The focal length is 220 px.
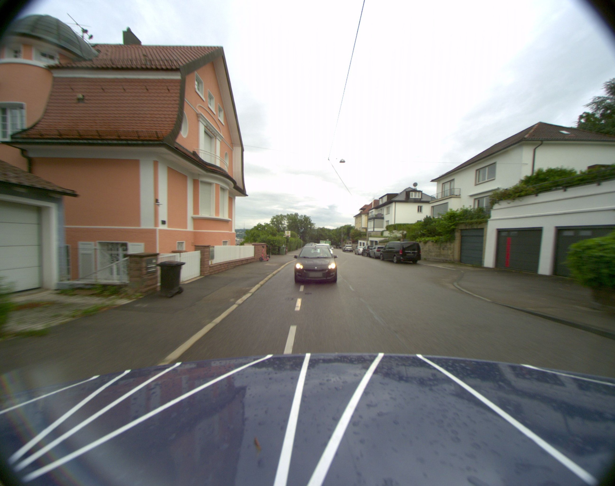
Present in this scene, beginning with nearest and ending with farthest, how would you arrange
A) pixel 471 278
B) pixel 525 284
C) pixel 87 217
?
pixel 87 217 → pixel 525 284 → pixel 471 278

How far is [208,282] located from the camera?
818 cm

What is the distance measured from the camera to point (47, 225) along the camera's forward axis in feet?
17.5

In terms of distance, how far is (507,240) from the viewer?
13100 millimetres

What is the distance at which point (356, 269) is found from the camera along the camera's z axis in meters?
13.9

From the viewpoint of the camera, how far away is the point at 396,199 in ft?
153

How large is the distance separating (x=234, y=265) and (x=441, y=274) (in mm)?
11723

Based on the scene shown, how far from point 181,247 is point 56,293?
5133 millimetres

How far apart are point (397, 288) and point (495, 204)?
11594 millimetres

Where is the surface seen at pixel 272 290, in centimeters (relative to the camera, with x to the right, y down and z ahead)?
(-131, 161, 774)

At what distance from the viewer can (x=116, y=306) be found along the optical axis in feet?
16.4

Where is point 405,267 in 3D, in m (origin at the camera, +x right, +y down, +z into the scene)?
(7.20, 1.65, 16.06)

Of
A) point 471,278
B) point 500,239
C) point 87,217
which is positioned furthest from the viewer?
point 500,239

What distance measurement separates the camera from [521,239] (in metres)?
12.2

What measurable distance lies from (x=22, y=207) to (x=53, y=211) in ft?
1.95

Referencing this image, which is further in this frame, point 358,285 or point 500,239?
point 500,239

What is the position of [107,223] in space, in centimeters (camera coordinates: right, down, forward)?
(-804, -85, 862)

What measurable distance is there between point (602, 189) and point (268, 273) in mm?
14953

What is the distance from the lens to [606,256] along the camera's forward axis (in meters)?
4.43

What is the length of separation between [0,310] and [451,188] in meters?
34.9

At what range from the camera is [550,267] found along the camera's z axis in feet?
34.6

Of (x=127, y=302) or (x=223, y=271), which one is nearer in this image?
(x=127, y=302)

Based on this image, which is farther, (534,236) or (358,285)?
(534,236)
